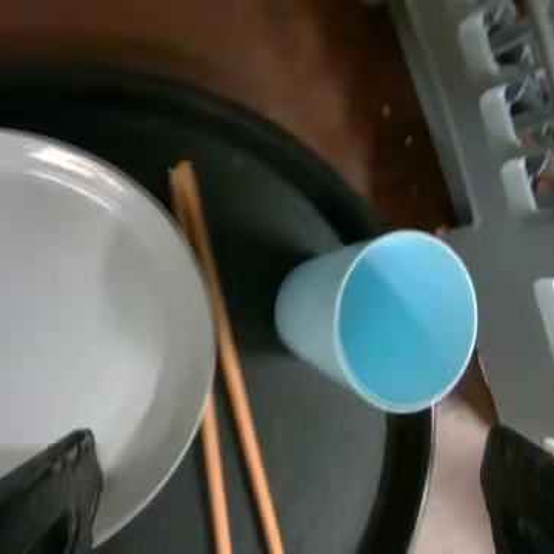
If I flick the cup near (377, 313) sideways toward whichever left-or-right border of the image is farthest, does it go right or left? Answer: Left.
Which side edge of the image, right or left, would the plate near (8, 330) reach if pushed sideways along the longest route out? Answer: Right.
